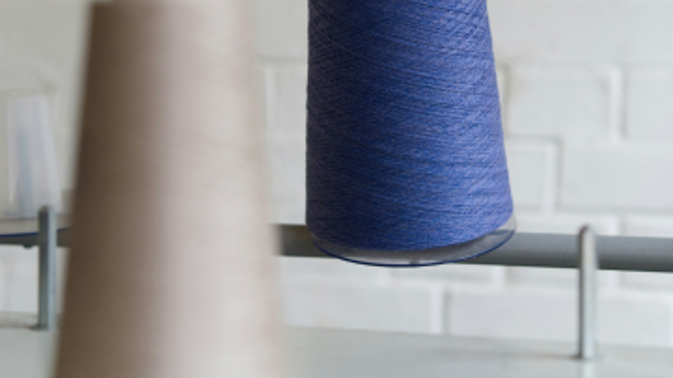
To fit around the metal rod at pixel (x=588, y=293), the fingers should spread 10 mm.
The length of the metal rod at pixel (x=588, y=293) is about 87 mm.
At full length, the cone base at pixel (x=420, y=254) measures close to 123 mm.
